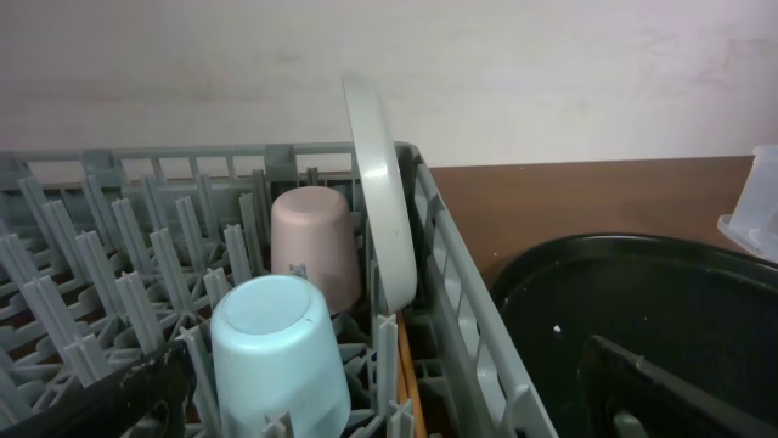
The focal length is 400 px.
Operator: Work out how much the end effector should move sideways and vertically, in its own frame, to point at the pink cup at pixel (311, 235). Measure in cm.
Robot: The alignment correction needed for the pink cup at pixel (311, 235) in gripper coordinates is 5.5 cm left and 6.1 cm down.
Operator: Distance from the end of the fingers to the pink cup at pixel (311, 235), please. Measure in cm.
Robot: Around 19.4 cm to the pink cup at pixel (311, 235).
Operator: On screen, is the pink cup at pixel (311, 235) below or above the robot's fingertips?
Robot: The pink cup at pixel (311, 235) appears above the robot's fingertips in the image.
